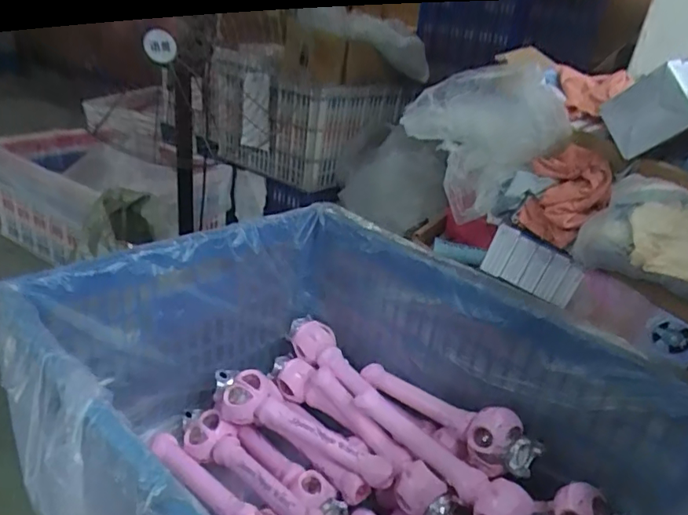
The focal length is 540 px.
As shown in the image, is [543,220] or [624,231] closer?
[624,231]

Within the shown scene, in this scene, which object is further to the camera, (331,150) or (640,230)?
(331,150)

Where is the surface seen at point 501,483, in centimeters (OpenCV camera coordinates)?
(24.2, 34.9, 83.2)

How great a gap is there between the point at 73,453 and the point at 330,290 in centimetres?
64.6

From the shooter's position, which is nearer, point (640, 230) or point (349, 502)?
point (640, 230)

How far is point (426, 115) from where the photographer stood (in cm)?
89.3

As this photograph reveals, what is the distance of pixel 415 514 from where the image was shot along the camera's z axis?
85.9 cm

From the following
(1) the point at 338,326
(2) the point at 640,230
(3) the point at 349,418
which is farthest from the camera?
(1) the point at 338,326

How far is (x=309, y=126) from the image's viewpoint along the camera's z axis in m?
1.887

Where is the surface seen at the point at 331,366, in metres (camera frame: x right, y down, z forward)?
(-0.024, 0.215, 1.066)

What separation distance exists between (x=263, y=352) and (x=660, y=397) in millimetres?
703

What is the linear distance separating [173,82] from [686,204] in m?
0.870

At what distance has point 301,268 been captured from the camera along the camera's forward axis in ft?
3.645

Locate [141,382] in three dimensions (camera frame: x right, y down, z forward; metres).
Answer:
(-0.341, 0.211, 0.909)

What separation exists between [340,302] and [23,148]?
169.4 centimetres

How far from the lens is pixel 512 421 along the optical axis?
840mm

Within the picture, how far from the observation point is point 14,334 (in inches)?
25.58

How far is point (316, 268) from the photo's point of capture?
1105mm

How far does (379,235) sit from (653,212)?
1.474 feet

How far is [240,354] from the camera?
1.084 m

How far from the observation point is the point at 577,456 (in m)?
0.829

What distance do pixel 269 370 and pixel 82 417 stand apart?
61.6cm

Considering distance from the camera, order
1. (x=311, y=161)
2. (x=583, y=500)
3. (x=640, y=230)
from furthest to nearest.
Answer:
(x=311, y=161)
(x=583, y=500)
(x=640, y=230)
